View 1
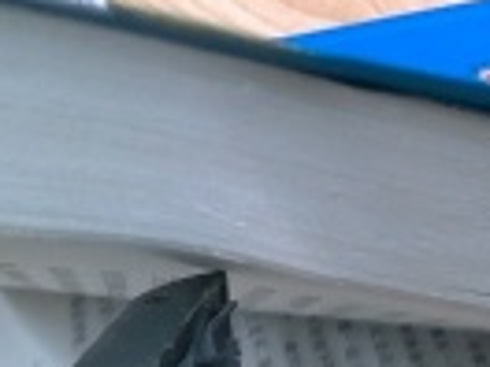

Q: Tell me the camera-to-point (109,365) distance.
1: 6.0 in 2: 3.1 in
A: 2
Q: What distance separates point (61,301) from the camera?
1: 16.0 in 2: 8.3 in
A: 2
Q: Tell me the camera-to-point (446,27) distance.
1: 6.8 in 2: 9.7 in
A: 2
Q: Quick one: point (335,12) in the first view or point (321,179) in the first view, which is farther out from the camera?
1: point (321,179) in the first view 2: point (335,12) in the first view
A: 2
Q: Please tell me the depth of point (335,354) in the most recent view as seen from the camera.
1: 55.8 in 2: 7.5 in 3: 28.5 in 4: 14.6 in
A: 2
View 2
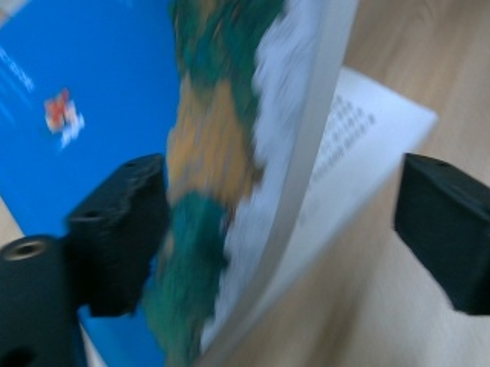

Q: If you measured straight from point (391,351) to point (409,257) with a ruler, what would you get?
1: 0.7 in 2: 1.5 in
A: 2
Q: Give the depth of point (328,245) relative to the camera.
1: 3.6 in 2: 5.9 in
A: 2
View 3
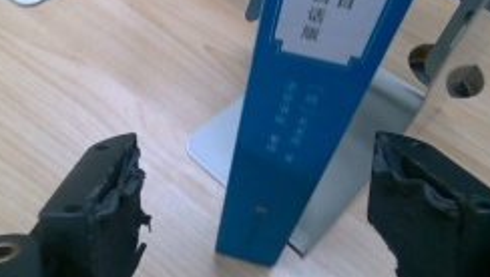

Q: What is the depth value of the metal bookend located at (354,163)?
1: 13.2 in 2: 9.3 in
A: 2
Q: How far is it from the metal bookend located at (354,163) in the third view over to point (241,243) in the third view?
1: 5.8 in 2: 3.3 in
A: 2
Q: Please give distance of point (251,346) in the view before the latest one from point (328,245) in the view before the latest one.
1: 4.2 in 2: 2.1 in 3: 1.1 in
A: 2
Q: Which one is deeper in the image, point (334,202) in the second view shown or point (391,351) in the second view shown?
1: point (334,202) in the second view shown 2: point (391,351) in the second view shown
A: 1
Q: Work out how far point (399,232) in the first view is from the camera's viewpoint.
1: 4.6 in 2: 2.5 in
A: 1
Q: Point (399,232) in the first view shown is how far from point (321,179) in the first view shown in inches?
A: 0.8 in
